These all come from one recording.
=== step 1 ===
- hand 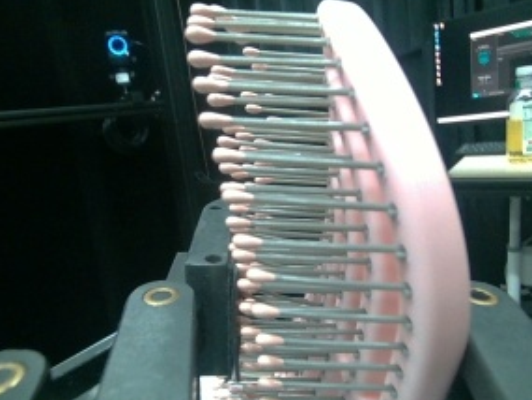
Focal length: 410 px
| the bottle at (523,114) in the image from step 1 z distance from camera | 1.05 metres |
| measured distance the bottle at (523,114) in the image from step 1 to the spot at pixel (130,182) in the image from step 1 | 1.17 metres |
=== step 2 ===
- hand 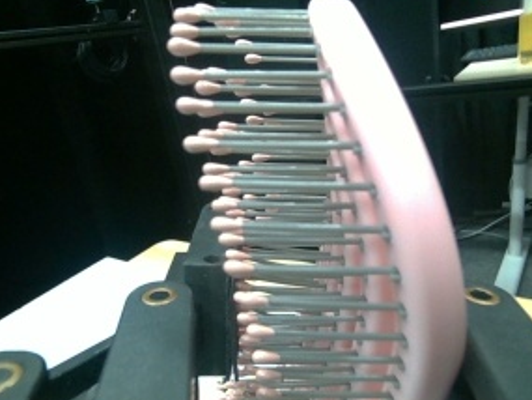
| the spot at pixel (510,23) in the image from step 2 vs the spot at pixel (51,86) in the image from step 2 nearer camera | the spot at pixel (51,86) in the image from step 2 |
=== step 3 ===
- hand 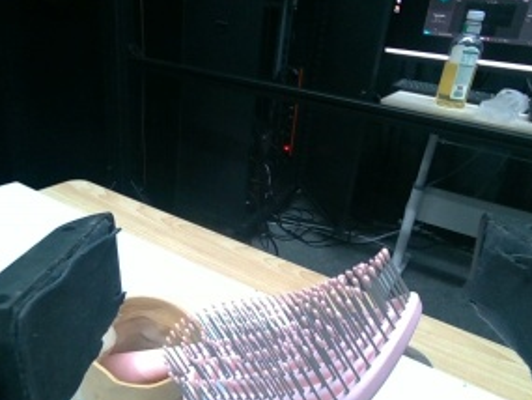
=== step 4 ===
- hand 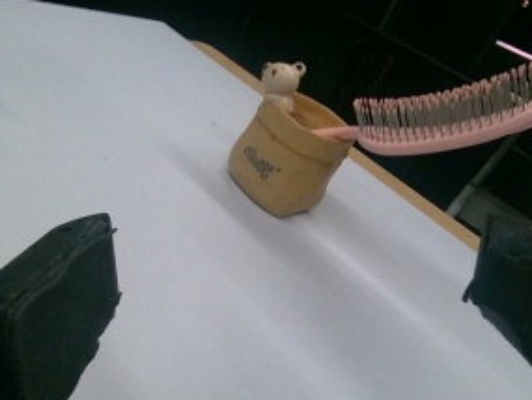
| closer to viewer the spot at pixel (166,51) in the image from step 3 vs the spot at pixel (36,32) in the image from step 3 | the spot at pixel (36,32) in the image from step 3 |
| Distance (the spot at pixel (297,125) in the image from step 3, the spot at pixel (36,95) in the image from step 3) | 1.19 metres |
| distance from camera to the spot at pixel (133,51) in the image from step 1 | 1.30 metres |
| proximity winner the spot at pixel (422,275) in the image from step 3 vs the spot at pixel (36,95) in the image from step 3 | the spot at pixel (36,95) in the image from step 3 |
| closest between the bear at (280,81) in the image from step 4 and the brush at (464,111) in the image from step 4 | the brush |
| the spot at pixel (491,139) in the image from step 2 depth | 1.49 metres |
